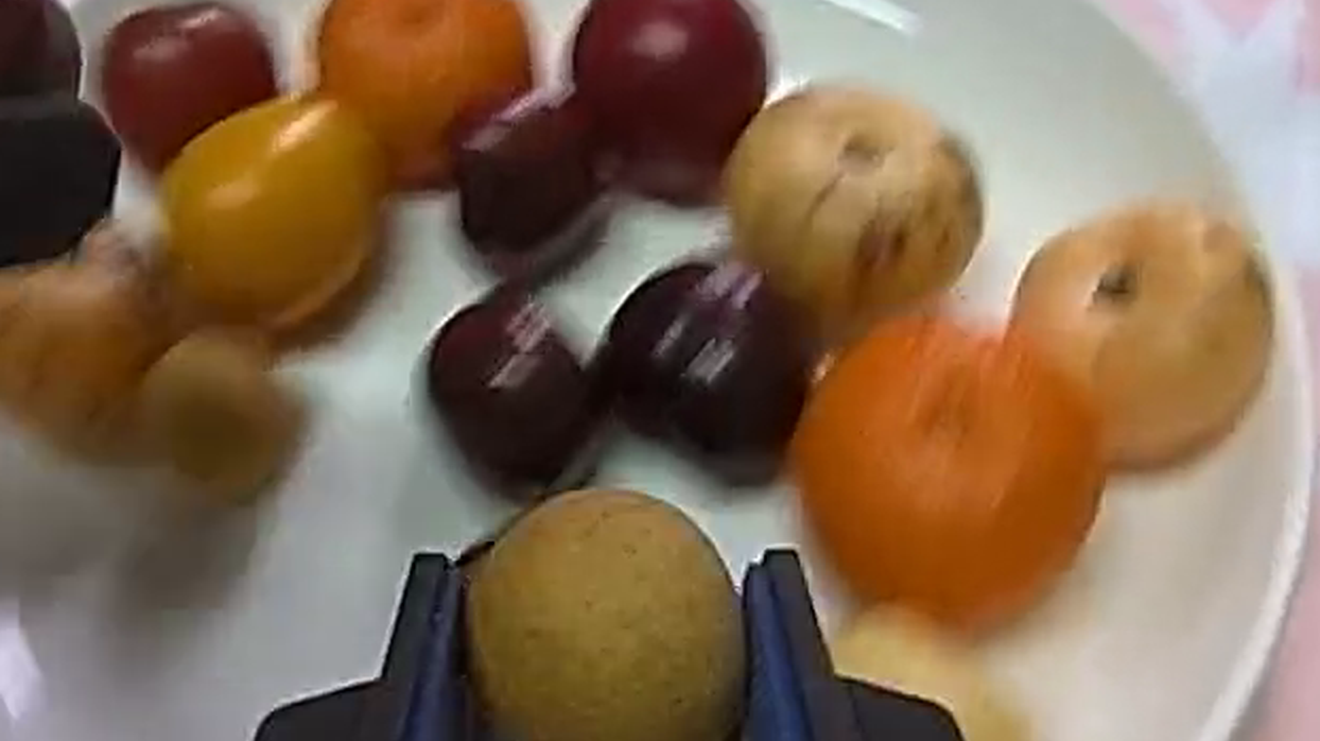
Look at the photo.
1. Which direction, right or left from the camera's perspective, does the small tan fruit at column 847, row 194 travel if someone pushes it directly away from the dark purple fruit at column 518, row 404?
right
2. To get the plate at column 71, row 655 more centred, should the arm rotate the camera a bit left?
yes
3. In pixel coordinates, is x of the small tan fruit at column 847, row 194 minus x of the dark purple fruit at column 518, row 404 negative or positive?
positive
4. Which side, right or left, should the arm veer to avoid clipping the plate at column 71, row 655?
right
